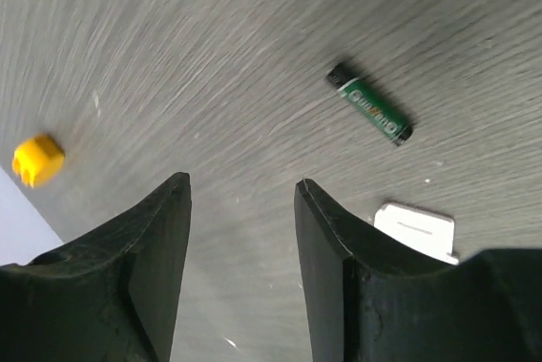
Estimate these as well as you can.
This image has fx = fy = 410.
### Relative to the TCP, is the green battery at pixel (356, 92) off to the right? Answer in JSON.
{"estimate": true}

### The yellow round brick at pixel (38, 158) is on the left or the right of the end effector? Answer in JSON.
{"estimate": "left"}

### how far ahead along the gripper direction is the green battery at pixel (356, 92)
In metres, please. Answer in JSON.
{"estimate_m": 0.044}

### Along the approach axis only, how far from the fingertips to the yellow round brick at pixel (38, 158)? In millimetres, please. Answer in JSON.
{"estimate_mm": 175}

